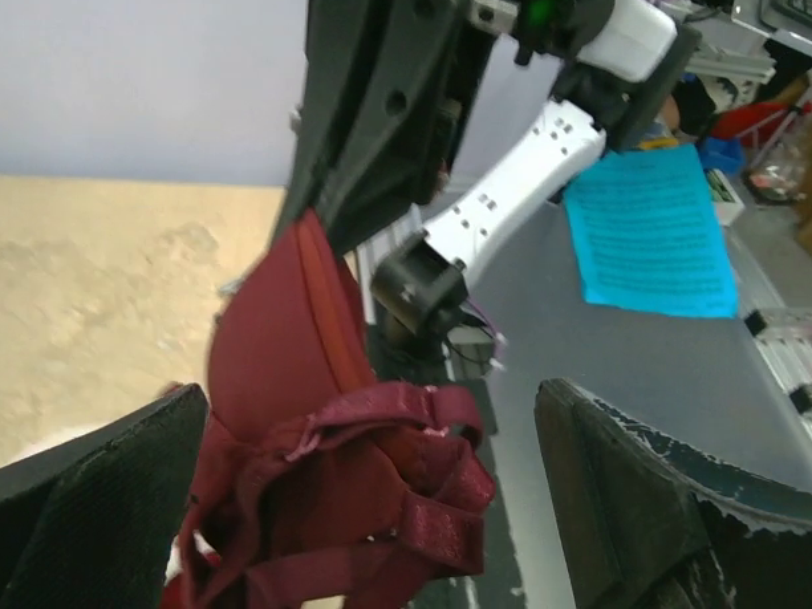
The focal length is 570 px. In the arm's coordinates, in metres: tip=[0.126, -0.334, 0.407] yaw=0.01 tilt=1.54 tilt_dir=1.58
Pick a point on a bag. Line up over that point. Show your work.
Bag: pixel (344, 488)
Going straight down, the gripper lands at: (379, 392)
Error right in the image ~ -0.006 m
Error up in the image ~ -0.019 m
Image right, in the arm's axes = (cos(yaw), sin(yaw)) = (cos(0.01), sin(0.01)) = (1.000, 0.010)
Image up, in the arm's axes = (-sin(yaw), cos(yaw)) = (-0.010, 1.000)
Move = error right * image right + error up * image up = -0.006 * (1.000, 0.010) + (-0.019) * (-0.010, 1.000) = (-0.006, -0.019) m
Target = tip + move = (0.126, -0.334) + (-0.006, -0.019) = (0.120, -0.353) m
Distance to move = sqrt((-0.006)**2 + (-0.019)**2) = 0.01992 m
Lined up before moving (within 0.02 m)? 0.01992 < 0.02, so yes
